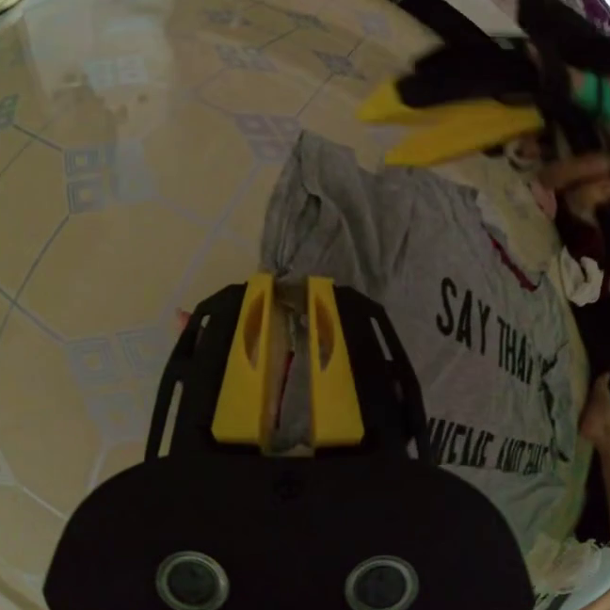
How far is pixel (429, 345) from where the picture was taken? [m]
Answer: 0.221 metres
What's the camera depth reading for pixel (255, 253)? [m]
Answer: 0.190 metres
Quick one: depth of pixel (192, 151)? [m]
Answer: 0.190 metres
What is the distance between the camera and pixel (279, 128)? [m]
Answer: 0.228 metres
